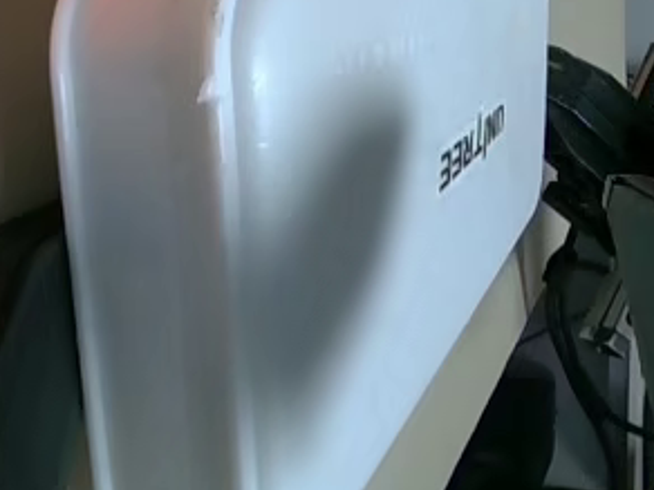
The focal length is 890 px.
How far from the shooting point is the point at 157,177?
9.8cm

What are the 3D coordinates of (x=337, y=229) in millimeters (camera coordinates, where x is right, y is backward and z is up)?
(1, -124, 2)

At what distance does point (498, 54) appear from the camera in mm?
198

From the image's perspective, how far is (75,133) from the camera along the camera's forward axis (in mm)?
101

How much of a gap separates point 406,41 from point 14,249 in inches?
2.79

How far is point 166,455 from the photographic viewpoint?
0.110 metres

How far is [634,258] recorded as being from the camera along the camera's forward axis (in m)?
0.117

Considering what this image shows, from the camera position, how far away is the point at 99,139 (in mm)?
100

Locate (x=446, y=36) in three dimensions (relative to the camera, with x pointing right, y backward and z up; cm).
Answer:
(2.2, -16.1, 3.8)

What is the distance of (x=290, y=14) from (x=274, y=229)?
2.5 centimetres

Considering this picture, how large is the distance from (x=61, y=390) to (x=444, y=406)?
221mm

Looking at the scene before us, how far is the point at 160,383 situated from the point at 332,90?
4.3 centimetres

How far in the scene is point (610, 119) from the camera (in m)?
0.308

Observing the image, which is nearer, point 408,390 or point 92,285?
point 92,285

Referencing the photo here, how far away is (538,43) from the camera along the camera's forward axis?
0.784 ft

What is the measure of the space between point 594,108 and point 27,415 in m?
0.252

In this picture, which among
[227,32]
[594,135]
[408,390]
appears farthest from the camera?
[594,135]

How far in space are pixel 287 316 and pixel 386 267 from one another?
0.117 feet

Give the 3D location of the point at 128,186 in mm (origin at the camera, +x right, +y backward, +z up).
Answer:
(-23, -100, 7)

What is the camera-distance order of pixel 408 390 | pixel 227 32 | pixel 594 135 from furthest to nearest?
pixel 594 135 → pixel 408 390 → pixel 227 32

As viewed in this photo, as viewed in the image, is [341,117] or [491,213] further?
[491,213]

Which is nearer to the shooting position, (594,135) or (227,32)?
(227,32)

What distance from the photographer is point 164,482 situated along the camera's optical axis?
0.112m
